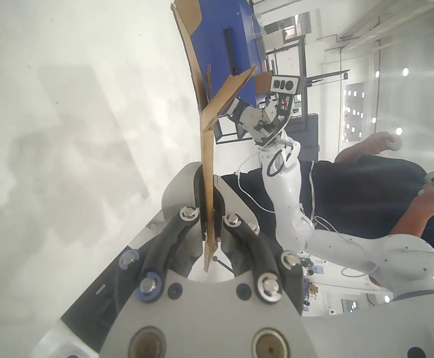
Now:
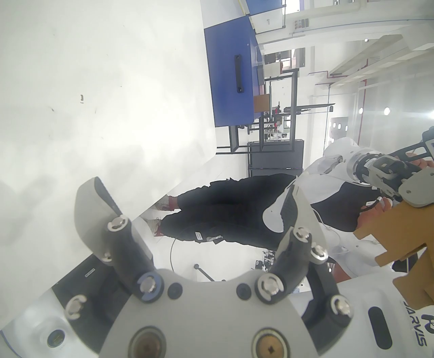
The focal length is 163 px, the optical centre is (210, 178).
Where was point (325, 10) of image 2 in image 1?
out of view
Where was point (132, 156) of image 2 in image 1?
[93, 188]
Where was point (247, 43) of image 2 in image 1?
[236, 12]
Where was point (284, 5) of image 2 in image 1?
out of view
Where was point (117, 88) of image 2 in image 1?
[52, 106]
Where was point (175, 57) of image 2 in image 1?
[141, 45]
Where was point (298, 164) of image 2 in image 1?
[313, 141]
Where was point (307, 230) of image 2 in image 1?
moved
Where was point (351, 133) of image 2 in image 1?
[368, 99]
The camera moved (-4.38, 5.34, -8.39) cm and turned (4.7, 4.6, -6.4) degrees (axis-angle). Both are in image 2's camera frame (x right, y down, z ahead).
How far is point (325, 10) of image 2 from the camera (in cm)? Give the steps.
Match in image 1: out of view, so can't triangulate
Depth by eye: about 385.0 cm
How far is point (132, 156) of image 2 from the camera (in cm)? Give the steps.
Match in image 1: (93, 188)
Lens distortion: small
Without the rotation = (93, 188) rotated by (-4.7, -4.6, 6.4) degrees = (70, 188)
Shift in x = 70 - 132 = -62 px
Pixels from centre = 70 - 210 = -140 px
Depth = (focal length * move right - pixels from centre * move ahead) / shift = (163 * (-4.38) - (-140) * (-8.39)) / (-62) = (-713.94 - 1174.6) / (-62) = -1888.54 / (-62) = 30.5 cm
